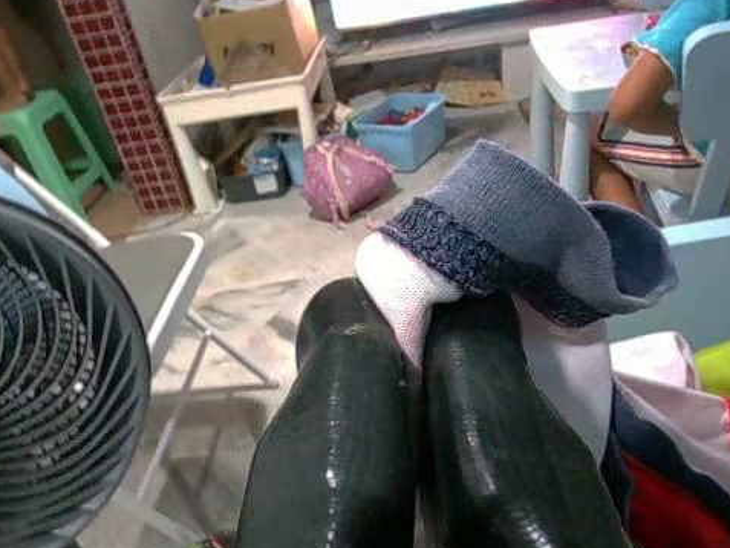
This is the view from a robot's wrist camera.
Work out how far the spot at (412, 260) is from the camera's viewpoint.
approx. 7.7 centimetres
Given the spot at (657, 236) and the spot at (118, 420), return the one closer to the camera.
the spot at (657, 236)
how far between the spot at (118, 420) and the spot at (519, 215)
approx. 40.4 centimetres
Which one is less deep in the scene, the spot at (42, 516) or the spot at (701, 51)?
the spot at (42, 516)
I'd like the distance from the camera to the spot at (519, 215).
approx. 7.6 centimetres
How far from the camera would you say the spot at (39, 417) is?
approx. 37.7 centimetres
